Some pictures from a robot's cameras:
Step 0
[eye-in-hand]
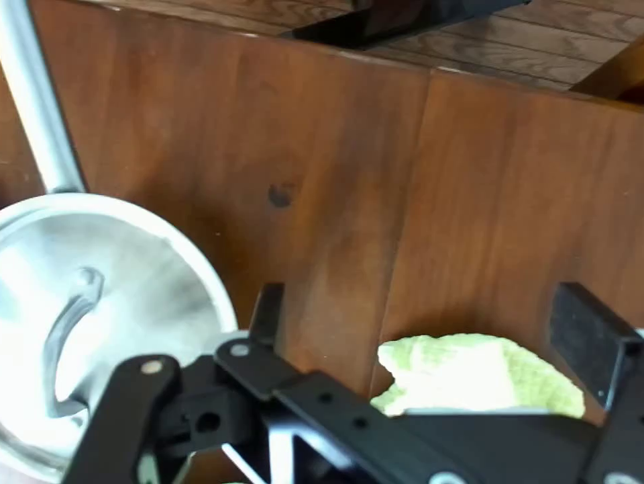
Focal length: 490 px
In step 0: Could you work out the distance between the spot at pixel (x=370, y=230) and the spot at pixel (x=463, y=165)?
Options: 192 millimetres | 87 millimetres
87 millimetres
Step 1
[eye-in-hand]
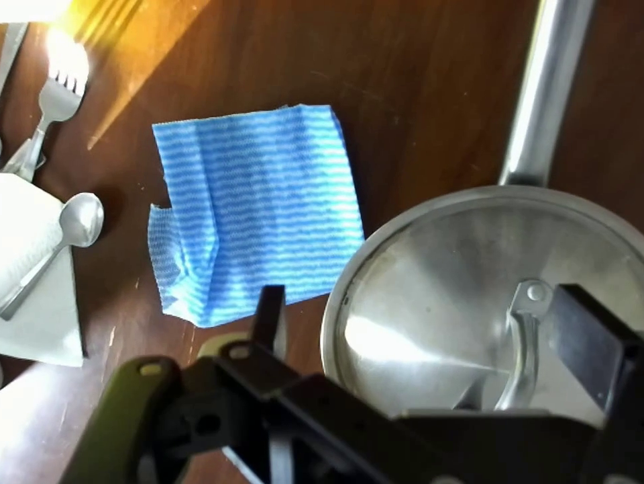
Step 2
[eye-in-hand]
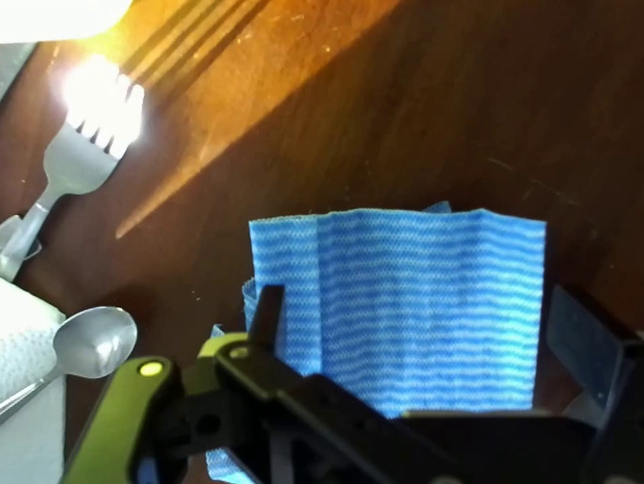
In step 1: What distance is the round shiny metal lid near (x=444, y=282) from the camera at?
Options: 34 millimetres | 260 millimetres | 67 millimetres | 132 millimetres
260 millimetres
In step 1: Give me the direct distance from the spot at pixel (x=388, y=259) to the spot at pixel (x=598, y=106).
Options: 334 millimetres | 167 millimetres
167 millimetres
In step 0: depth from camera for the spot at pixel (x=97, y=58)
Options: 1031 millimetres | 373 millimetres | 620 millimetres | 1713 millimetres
373 millimetres
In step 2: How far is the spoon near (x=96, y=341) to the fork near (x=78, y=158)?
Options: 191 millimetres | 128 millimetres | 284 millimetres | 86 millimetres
86 millimetres
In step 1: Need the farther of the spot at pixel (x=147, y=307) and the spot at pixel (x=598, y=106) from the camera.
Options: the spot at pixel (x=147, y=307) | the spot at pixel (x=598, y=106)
the spot at pixel (x=147, y=307)
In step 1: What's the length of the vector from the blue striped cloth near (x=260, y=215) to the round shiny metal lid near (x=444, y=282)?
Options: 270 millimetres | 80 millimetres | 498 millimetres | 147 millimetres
147 millimetres
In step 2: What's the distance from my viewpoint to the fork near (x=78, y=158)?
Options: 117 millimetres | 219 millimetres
219 millimetres
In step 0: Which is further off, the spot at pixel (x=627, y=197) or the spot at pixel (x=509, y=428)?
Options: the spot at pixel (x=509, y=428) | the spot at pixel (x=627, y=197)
the spot at pixel (x=627, y=197)
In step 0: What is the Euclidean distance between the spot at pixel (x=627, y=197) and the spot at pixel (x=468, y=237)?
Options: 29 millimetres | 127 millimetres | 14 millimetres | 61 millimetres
127 millimetres
